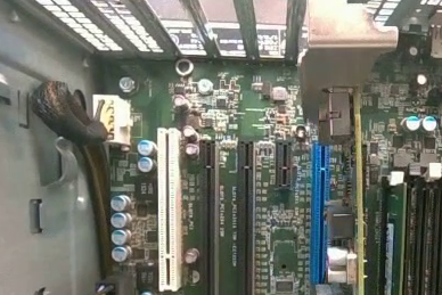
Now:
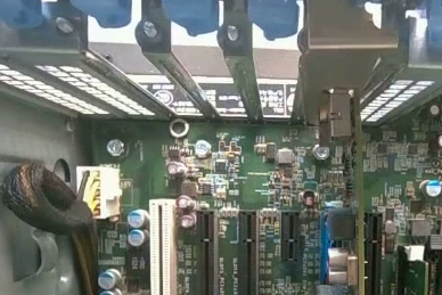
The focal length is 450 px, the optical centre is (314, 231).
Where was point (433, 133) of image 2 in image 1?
[413, 75]
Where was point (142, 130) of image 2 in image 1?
[151, 69]
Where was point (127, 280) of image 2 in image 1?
[136, 205]
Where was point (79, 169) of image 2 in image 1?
[95, 97]
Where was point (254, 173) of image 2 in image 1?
[251, 109]
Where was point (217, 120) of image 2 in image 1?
[218, 60]
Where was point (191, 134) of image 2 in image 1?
[195, 74]
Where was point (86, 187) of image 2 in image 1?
[101, 112]
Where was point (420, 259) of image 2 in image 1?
[400, 182]
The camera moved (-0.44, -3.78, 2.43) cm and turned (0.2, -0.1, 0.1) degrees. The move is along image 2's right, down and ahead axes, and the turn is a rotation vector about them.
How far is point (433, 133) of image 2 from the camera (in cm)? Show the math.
In image 1: (413, 75)
Lens distortion: small
Corrected for the turn = (413, 75) rotated by (-0.2, 0.1, -0.1) degrees = (413, 77)
Shift in y = 77 - 133 = -56 px
Pixels from centre = 77 - 231 = -154 px
Depth = (focal length × move down - pixels from centre × move ahead) / shift = (450 × (-3.78) - (-154) × 2.43) / (-56) = (-1701 - (-374.22)) / (-56) = -1326.78 / (-56) = 23.7 cm
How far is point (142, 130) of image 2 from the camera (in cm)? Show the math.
In image 1: (151, 69)
Lens distortion: small
Corrected for the turn = (151, 69) rotated by (-0.2, 0.1, -0.1) degrees = (152, 71)
Shift in y = 71 - 130 = -59 px
Pixels from centre = 71 - 231 = -160 px
Depth = (focal length × move down - pixels from centre × move ahead) / shift = (450 × (-3.78) - (-160) × 2.43) / (-59) = (-1701 - (-388.8)) / (-59) = -1312.2 / (-59) = 22.2 cm
